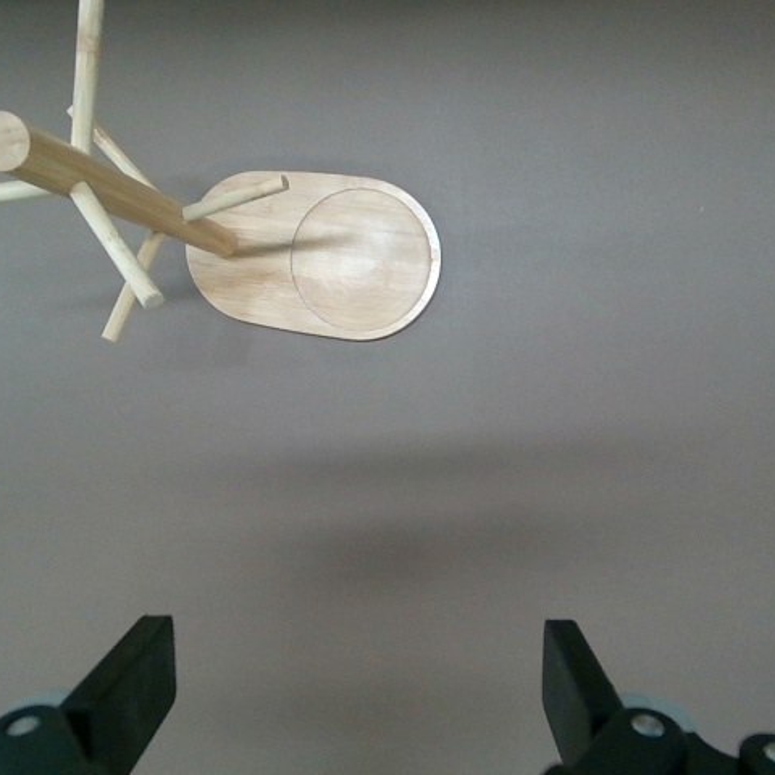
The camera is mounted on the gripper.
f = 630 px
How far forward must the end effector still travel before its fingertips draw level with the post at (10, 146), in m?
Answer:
0.108 m
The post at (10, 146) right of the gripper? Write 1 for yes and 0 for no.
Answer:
0
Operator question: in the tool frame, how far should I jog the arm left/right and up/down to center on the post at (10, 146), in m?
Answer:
left: 0.153 m / up: 0.157 m
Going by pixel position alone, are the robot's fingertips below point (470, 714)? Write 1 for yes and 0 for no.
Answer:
0
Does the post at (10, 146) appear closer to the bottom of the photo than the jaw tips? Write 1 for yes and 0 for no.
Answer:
0
